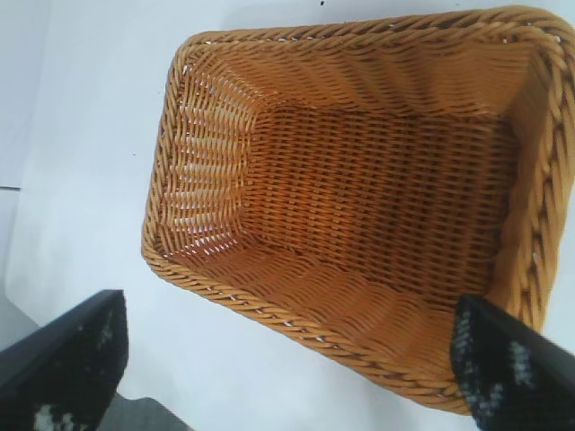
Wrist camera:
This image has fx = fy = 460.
Determine whether the spot at <132, 369> is located at a distance greater than 800 mm from the camera. Reply YES or NO. NO.
Am I right that the spot at <386, 367> is closer to the camera than the spot at <473, 141>, or not? Reply YES or NO. YES.
Has the spot at <207, 323> got more than 900 mm of space between it and the camera? Reply YES or NO. NO.
Depth estimate for the spot at <545, 172>, please. (Unit: millimetres) Leave out the unit. 185
Tell me the distance between the camera and the spot at <375, 76>. (Unit: millimetres) Leave out the unit. 279
From the camera, how far is the basket at <359, 31>? (Unit: millimetres) Leave out the unit. 252
Kindly provide the distance between the spot at <473, 141> and the spot at <207, 323>. (Unit: millimetres) Leave out the unit. 285
